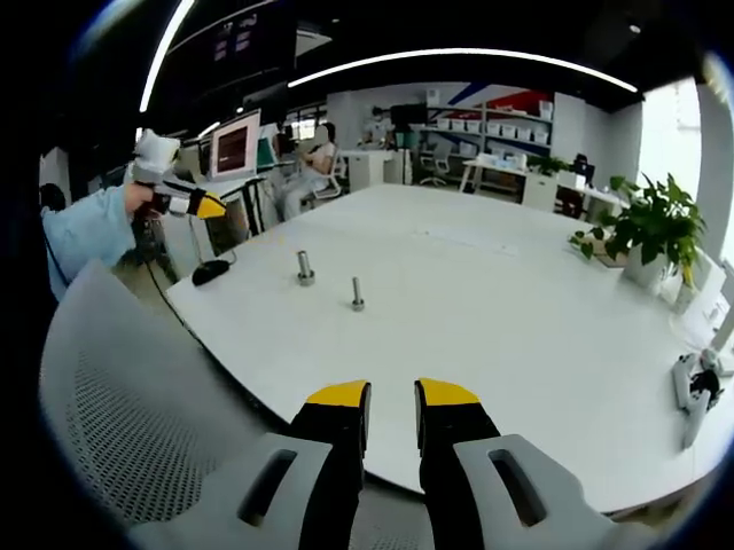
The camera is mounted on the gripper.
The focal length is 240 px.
(1) What distance separates the stud at x=305, y=269 from the camera? Give it in mm.
Solution: That's 468 millimeters.
(2) Depth comparison between the surface at x=298, y=179 and the white tabletop at x=494, y=298: which is farther?
Solution: The surface at x=298, y=179 is further.
(3) Distance between the white tabletop at x=494, y=298 and the surface at x=538, y=136 please
Give it in mm.
Solution: Somewhere around 5391 millimeters.
(4) Depth check: which is nearer the camera, the surface at x=538, y=136 or the surface at x=591, y=315?
Solution: The surface at x=591, y=315, it seems.
(5) What's the camera's distance to the surface at x=493, y=350? Give it in mm.
Solution: About 322 millimeters from the camera.
(6) How far is the stud at x=305, y=269 to the surface at x=493, y=350? Give it in mm.
Solution: approx 372 millimeters
(7) Okay, the surface at x=201, y=222 versus the surface at x=225, y=150: which one's closer to the camera?
Solution: Going with the surface at x=225, y=150.
